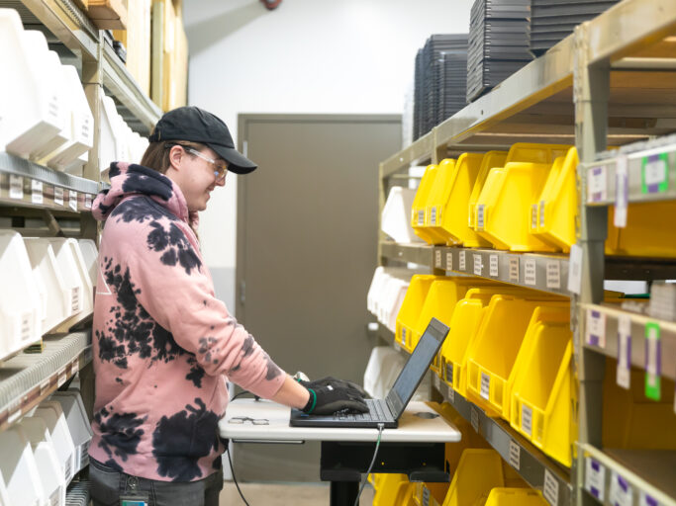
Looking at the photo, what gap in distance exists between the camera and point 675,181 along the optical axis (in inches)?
43.8

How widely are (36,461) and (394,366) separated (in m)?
2.43

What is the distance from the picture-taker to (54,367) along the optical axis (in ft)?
6.30

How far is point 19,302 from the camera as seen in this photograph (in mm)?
1618

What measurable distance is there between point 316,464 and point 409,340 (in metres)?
2.68

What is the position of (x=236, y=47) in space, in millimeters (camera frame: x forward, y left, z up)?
(5489, 784, 1581)

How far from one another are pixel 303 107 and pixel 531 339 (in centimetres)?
398

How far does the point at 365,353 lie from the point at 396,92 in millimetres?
2026

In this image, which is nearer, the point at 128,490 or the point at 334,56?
the point at 128,490

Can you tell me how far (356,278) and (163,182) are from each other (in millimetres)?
3408

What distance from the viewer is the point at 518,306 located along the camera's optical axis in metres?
2.23

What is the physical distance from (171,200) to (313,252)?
335 centimetres

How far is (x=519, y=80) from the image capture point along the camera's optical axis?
2.00 meters

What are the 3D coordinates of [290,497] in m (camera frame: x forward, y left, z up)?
(5.06, 0.34, -1.74)

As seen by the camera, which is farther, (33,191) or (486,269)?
(486,269)

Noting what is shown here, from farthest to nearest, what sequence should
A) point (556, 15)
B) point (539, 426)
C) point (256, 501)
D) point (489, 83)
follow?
point (256, 501)
point (489, 83)
point (556, 15)
point (539, 426)

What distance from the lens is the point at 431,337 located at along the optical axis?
91.8 inches

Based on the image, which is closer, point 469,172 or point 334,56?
point 469,172

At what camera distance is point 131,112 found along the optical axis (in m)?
3.94

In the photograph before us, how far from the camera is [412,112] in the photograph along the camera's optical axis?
469 centimetres

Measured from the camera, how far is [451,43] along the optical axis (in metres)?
3.85

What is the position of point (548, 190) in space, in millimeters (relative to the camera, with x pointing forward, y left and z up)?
(1727, -514, 153)

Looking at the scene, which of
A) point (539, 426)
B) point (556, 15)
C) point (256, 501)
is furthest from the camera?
point (256, 501)
